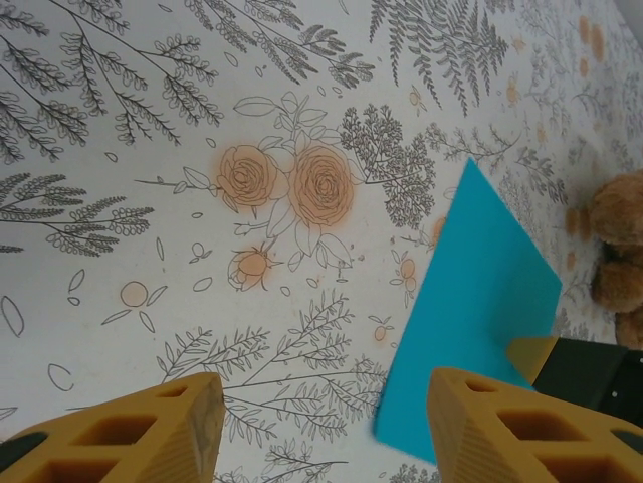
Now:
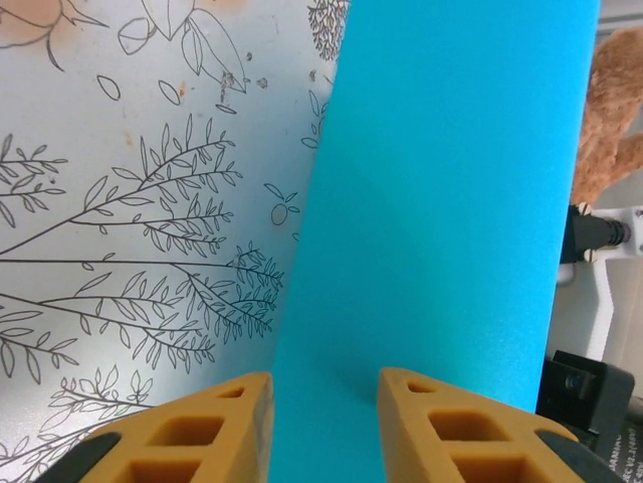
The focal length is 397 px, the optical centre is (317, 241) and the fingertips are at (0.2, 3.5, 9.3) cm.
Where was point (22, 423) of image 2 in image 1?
[255, 469]
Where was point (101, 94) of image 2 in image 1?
[282, 295]
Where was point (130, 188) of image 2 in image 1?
[296, 338]
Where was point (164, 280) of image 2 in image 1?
[315, 386]
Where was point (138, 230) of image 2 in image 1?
[301, 360]
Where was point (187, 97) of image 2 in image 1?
[321, 281]
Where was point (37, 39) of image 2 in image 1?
[258, 281]
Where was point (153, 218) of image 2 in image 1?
[308, 352]
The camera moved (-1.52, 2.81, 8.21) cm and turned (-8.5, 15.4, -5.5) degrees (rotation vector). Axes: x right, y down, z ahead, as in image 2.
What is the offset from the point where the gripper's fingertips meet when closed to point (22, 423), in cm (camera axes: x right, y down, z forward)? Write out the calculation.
Same point in image 1: (255, 469)
Lens distortion: small
With the camera's turn undone = (255, 469) rotated by (8.5, -15.4, 5.5) degrees = (127, 400)
Shift in x = 127 − 22 = 105 px
Pixels from centre = 127 − 317 = -190 px
Depth = (focal length × move right − pixels from centre × move ahead) / shift = (397 × (-1.52) − (-190) × 8.21) / 105 = (-603.44 − (-1559.9)) / 105 = 956.46 / 105 = 9.1 cm
Right of the camera = (x − centre x) × depth / focal length = (22 − 317) × 9.1 / 397 = -6.8 cm
Down from the camera = (y − centre y) × depth / focal length = (423 − 241) × 9.1 / 397 = 4.2 cm
From the fingertips = (right, down, depth) − fingertips = (-6.8, 4.2, 9.1) − (0.2, 3.5, 9.3) = (-7.0, 0.7, -0.2) cm
Would closing now pinch that exact spot? no
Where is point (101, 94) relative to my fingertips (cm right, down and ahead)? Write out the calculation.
Same point in image 1: (282, 295)
Lens distortion: small
With the camera's turn undone = (282, 295) rotated by (8.5, -15.4, 5.5) degrees = (167, 228)
Shift in y = 228 − 94 = 134 px
Pixels from centre = 228 − 241 = -13 px
Depth = (focal length × move down − pixels from centre × move ahead) / shift = (397 × 2.81 − (-13) × 8.21) / 134 = (1115.57 − (-106.73)) / 134 = 1222.3 / 134 = 9.1 cm
Right of the camera = (x − centre x) × depth / focal length = (101 − 317) × 9.1 / 397 = -5.0 cm
Down from the camera = (y − centre y) × depth / focal length = (94 − 241) × 9.1 / 397 = -3.4 cm
From the fingertips = (right, down, depth) − fingertips = (-5.0, -3.4, 9.1) − (0.2, 3.5, 9.3) = (-5.2, -6.9, -0.2) cm
Would closing now pinch that exact spot? no
